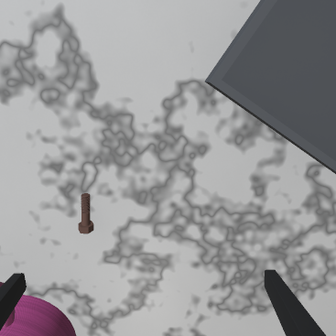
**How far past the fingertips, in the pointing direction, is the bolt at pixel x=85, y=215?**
About 56 millimeters along the axis.

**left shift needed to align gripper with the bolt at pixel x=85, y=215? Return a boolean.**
True

